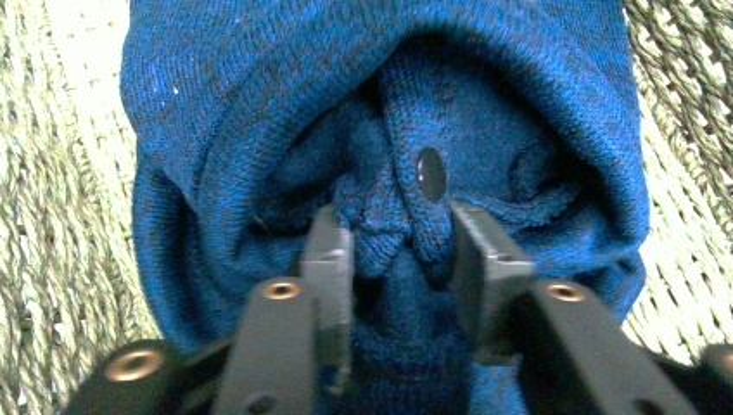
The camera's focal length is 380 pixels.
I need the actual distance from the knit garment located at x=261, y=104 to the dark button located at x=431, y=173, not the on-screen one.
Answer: 1.7 inches.
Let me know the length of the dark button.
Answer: 0.5 inches.
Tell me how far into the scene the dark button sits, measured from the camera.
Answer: 3.6 inches.
